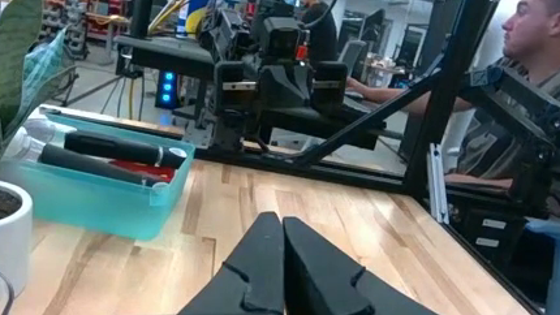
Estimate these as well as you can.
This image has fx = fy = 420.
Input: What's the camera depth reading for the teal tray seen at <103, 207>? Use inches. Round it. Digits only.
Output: 17
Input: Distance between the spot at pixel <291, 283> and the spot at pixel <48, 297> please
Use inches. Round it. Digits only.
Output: 13
